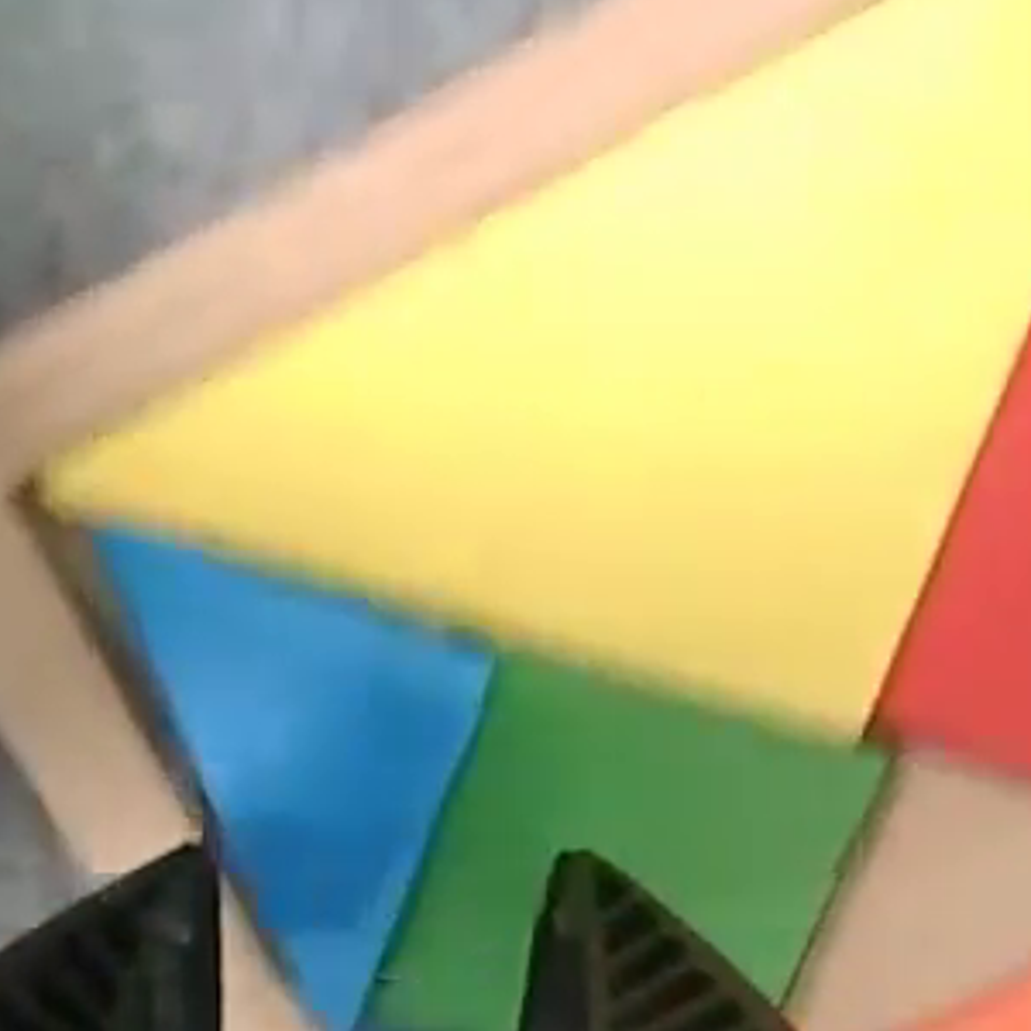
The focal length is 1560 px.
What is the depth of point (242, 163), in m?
0.12
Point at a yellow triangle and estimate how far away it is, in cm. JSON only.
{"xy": [651, 431], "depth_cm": 12.2}
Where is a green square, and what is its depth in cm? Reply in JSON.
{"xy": [730, 816], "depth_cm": 13.2}
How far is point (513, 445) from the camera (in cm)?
12.3
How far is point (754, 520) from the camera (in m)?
0.12
